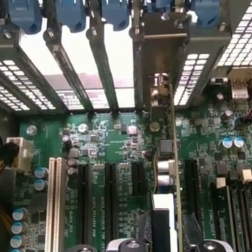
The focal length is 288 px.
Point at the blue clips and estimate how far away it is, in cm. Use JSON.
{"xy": [65, 4], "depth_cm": 12.2}
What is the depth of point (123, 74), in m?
0.174
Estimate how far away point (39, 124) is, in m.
0.233
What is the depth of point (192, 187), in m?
0.217
